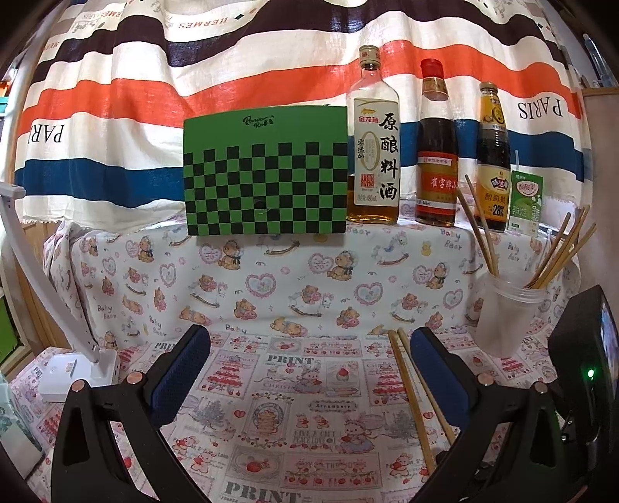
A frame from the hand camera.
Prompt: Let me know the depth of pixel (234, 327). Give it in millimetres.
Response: Roughly 299 millimetres.

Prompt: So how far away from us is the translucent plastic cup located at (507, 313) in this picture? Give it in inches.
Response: Close to 8.0 inches.

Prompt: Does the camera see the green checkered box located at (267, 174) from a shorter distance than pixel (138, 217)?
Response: Yes.

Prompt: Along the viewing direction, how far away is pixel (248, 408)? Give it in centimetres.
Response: The depth is 18.5 centimetres.

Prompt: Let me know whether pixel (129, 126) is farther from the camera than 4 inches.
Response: Yes.

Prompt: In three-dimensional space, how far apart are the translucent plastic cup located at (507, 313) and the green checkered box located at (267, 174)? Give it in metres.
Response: Somewhere around 0.315 metres.

